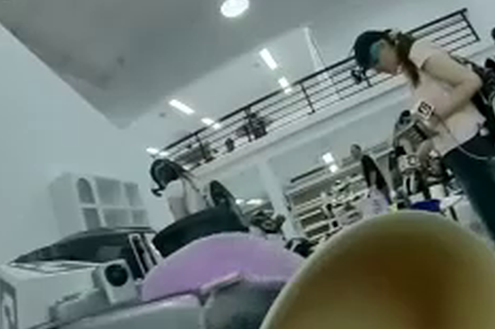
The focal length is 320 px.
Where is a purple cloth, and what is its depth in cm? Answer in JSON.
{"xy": [211, 260], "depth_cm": 14.3}
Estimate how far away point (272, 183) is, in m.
6.50
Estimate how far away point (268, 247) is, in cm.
14.7
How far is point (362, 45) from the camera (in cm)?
138.4
